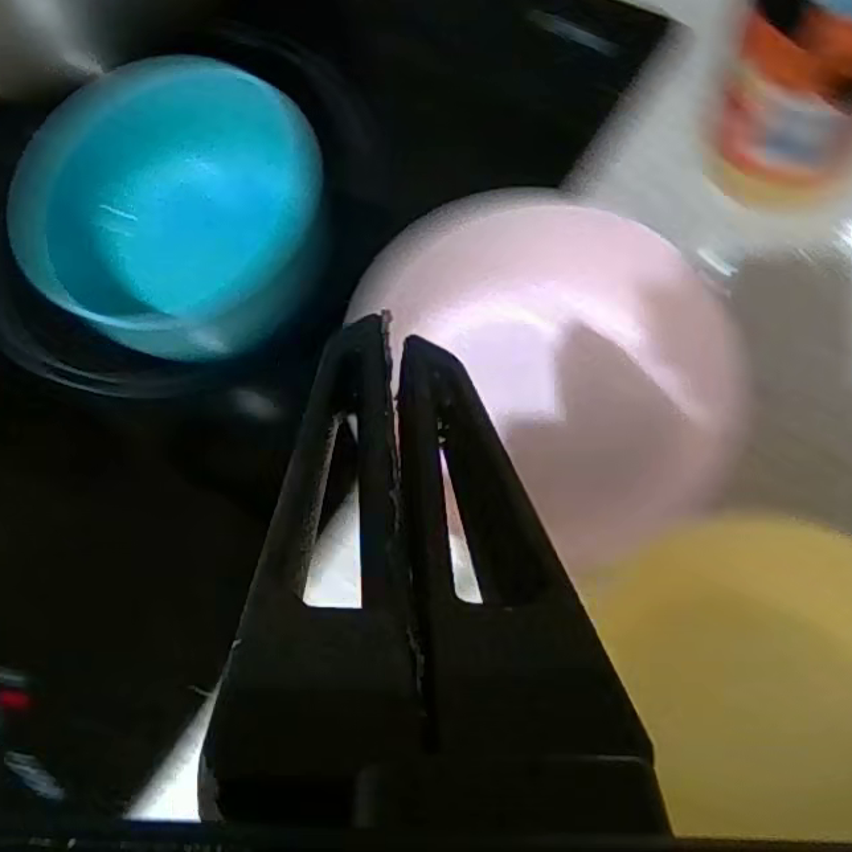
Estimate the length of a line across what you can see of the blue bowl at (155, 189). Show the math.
Real size ≈ 12.4 cm
Edges: (45, 123), (315, 287)
Size in the image = √((315 - 45)² + (287 - 123)²) = 316 px
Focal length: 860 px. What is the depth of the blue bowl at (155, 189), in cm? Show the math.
Distance = focal length · real size / size in the image = 860 · 12.4 / 316 = 33.7 cm
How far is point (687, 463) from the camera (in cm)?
29.0
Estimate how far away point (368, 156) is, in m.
0.350
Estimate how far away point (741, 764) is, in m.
0.256
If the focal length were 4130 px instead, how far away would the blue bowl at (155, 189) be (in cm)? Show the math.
Distance = focal length · real size / size in the image = 4130 · 12.4 / 316 = 162.1 cm
